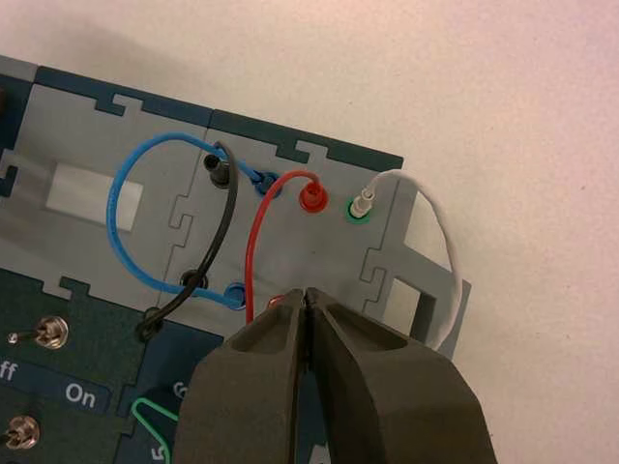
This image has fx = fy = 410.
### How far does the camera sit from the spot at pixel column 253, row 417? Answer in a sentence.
The estimated depth of the spot at pixel column 253, row 417 from the camera is 6.9 centimeters.

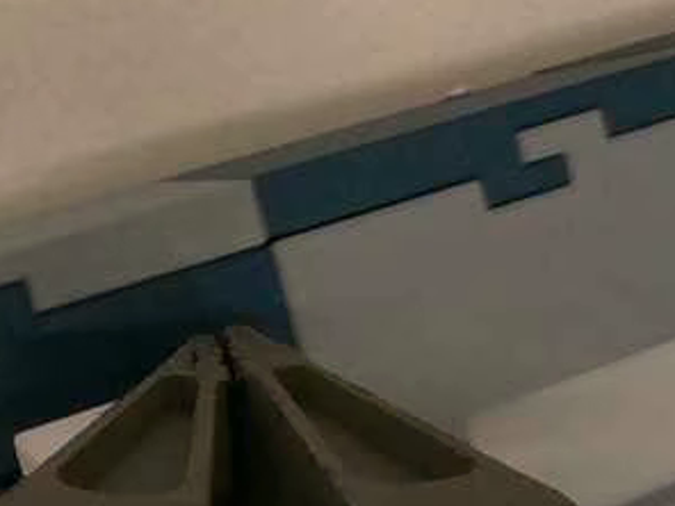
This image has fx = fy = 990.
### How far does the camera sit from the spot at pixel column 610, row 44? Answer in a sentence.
The estimated depth of the spot at pixel column 610, row 44 from the camera is 27.9 centimeters.

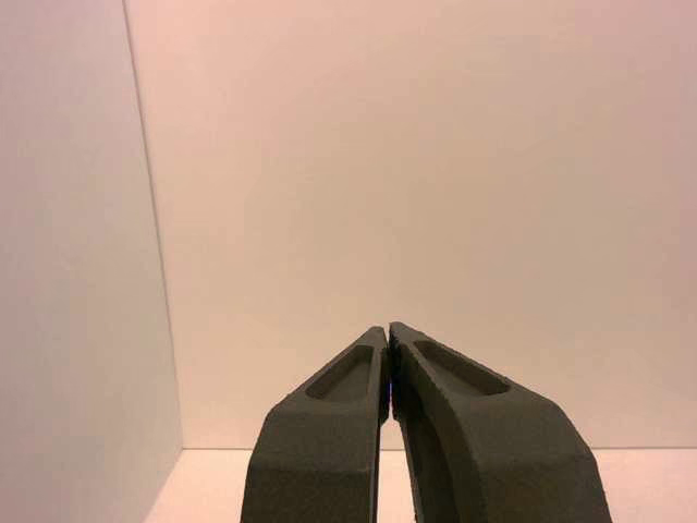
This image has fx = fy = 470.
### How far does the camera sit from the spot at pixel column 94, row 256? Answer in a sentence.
The estimated depth of the spot at pixel column 94, row 256 from the camera is 51.2 centimeters.

